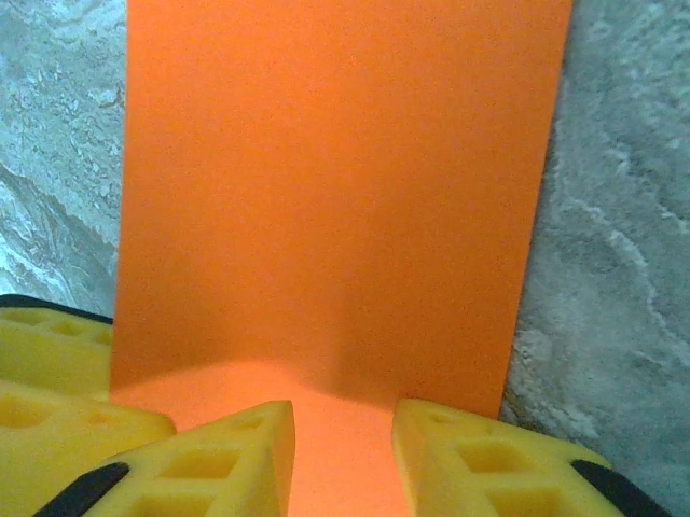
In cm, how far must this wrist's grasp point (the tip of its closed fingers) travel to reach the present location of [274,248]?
4.2

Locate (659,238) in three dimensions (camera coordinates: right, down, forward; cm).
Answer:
(4.4, -0.3, 5.9)

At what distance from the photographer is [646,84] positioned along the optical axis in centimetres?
5.5

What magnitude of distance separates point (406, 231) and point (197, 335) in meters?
0.064

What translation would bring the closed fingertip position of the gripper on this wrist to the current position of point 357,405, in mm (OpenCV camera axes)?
(1, -3, 1)

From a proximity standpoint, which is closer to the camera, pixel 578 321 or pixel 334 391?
pixel 578 321

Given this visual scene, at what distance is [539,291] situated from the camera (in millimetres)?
70

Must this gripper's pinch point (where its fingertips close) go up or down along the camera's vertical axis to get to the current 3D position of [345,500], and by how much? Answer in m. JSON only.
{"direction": "down", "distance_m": 0.024}

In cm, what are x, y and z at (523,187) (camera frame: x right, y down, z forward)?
(2.8, -1.1, 6.6)

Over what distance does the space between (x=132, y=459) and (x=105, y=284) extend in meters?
0.106

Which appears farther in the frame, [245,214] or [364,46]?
[245,214]

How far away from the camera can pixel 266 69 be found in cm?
8.6

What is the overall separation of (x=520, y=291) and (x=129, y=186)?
9.7cm

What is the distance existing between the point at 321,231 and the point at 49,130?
121 mm

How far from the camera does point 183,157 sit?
100mm

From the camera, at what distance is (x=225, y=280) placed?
10.2cm

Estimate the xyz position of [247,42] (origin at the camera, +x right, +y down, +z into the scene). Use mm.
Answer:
(-21, -45, 87)

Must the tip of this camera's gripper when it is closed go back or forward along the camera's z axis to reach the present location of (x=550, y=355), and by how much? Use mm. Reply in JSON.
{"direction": "back", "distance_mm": 22}

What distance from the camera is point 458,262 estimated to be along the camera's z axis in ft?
0.247

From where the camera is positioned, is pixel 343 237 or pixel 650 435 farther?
pixel 343 237

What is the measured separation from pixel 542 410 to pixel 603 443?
0.033 ft

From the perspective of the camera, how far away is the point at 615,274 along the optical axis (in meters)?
0.063

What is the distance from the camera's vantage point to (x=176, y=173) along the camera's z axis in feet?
0.335

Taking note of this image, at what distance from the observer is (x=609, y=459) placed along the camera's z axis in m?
0.070

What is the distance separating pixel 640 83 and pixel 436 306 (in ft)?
0.152
